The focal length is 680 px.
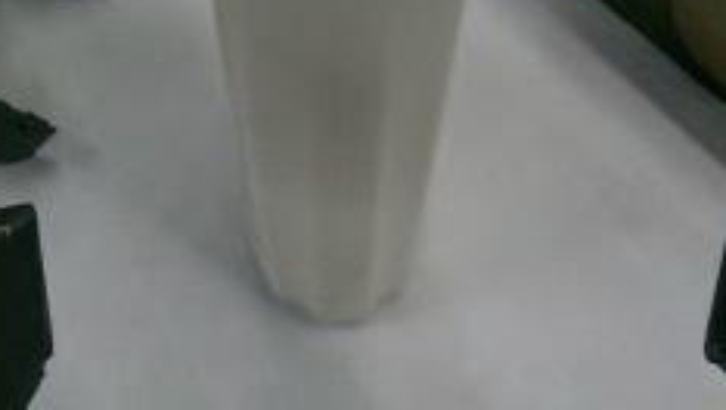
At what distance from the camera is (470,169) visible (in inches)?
9.13

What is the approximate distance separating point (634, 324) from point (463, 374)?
54 mm

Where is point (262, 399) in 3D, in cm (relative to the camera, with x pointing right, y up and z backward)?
(-2.9, -5.5, -19.1)

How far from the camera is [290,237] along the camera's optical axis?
170 mm

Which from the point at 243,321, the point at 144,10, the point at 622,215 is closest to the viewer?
the point at 243,321

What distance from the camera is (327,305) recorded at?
0.193 m

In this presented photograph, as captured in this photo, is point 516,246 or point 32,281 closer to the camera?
point 32,281

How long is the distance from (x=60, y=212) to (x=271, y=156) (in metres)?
0.109

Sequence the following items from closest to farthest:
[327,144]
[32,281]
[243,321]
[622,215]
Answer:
[32,281] → [327,144] → [243,321] → [622,215]

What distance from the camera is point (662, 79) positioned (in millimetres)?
255

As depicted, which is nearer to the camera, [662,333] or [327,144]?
[327,144]

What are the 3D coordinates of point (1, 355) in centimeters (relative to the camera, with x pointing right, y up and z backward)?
(-4.0, -1.7, -7.2)

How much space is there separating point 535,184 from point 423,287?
0.054 metres

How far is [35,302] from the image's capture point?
0.259ft

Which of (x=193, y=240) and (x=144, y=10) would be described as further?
(x=144, y=10)

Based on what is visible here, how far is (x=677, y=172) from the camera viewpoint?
234 millimetres

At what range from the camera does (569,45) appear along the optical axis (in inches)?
10.31

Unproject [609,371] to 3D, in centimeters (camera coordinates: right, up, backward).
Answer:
(7.0, -4.7, -19.9)

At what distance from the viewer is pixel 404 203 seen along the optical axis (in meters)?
0.166

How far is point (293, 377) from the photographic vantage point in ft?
0.638

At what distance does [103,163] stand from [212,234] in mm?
49

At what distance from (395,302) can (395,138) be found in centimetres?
7.9
